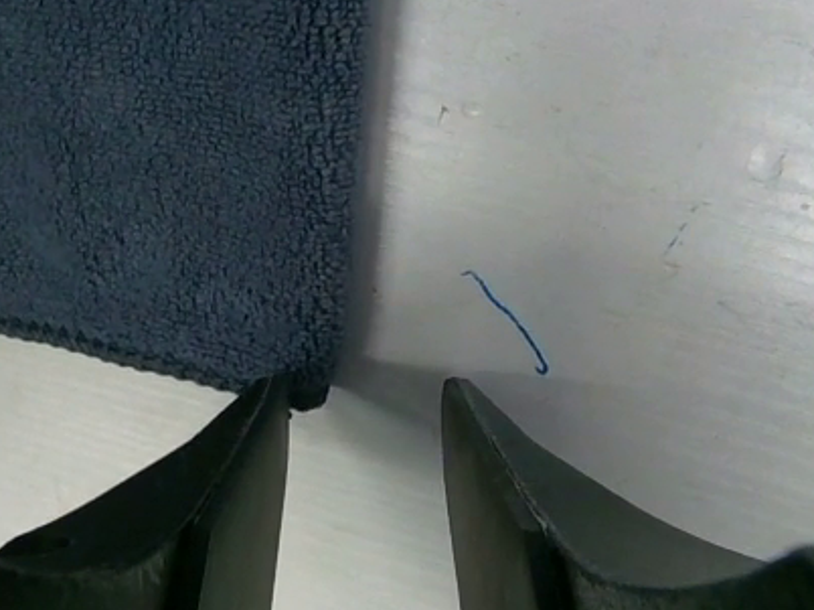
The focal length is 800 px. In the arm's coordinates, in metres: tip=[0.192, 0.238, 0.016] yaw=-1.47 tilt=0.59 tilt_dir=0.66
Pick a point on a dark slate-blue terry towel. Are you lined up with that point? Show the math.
Dark slate-blue terry towel: pixel (37, 61)
Where the gripper would land: (378, 377)
Error right in the picture ≈ -0.063 m
Error up in the picture ≈ 0.059 m
Picture right, in the arm's axes = (cos(yaw), sin(yaw)) = (cos(-1.47), sin(-1.47)) = (0.101, -0.995)
Picture up, in the arm's axes = (-sin(yaw), cos(yaw)) = (0.995, 0.101)
Move = error right × picture right + error up × picture up = -0.063 × (0.101, -0.995) + 0.059 × (0.995, 0.101) = (0.052, 0.069) m
Target = tip + move = (0.192, 0.238) + (0.052, 0.069) = (0.244, 0.307) m
Distance to move = √(0.052² + 0.069²) = 0.086 m
Lined up (within 0.02 m)? 0.086 ≥ 0.02, so no
